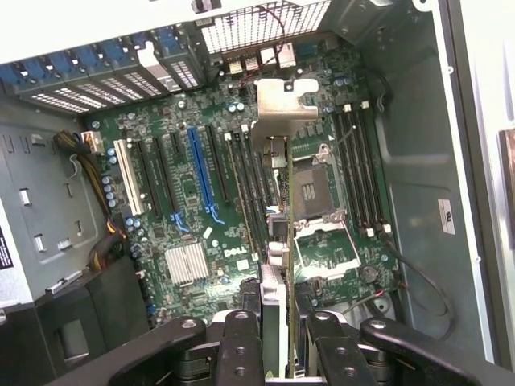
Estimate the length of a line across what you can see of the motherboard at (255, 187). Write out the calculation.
Real size ≈ 30.6 cm
Endpoints: (125, 220), (380, 156)
Size in pixels = √((380 − 125)² + (220 − 156)²) = 263 px
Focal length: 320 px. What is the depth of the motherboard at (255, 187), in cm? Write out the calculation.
Depth = focal length × real size ÷ size in pixels = 320 × 30.6 ÷ 263 = 37.2 cm
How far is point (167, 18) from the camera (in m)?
0.208
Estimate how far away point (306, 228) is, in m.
0.367
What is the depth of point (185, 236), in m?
0.371
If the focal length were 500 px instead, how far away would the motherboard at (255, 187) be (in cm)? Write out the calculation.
Depth = focal length × real size ÷ size in pixels = 500 × 30.6 ÷ 263 = 58.2 cm
